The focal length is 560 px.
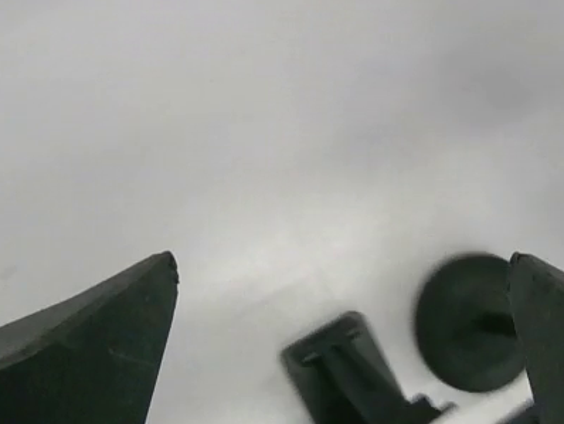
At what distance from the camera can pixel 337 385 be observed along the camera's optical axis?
39.0cm

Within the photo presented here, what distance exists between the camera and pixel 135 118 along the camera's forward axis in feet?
1.386

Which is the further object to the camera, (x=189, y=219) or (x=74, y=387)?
(x=189, y=219)

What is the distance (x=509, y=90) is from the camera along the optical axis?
0.478 metres

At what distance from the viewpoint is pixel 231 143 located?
0.432 meters

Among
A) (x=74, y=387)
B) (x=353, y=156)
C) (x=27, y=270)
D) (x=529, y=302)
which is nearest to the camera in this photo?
(x=74, y=387)

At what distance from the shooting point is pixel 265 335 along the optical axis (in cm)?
41.7

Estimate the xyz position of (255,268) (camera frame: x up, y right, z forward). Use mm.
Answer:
(-42, -19, 422)

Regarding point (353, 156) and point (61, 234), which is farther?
point (353, 156)

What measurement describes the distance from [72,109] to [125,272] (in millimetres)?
318

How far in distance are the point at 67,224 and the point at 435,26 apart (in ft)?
1.112

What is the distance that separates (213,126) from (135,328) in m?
0.319

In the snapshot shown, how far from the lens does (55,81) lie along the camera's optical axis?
41.7cm

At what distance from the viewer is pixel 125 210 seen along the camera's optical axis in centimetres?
41.3

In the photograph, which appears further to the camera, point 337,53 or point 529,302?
point 337,53

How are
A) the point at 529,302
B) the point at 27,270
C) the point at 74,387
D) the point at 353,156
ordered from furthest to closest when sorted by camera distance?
1. the point at 353,156
2. the point at 27,270
3. the point at 529,302
4. the point at 74,387

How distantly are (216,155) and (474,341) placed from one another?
9.66 inches

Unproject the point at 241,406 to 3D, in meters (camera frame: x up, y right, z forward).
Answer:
(-0.139, -0.028, 0.408)

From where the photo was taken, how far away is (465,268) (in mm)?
435

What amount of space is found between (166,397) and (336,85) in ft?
0.881

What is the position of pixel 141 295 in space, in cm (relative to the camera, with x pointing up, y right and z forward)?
(-1.9, -3.1, 12.9)

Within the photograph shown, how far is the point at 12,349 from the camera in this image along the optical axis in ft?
0.293

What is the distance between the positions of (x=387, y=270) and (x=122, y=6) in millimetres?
287
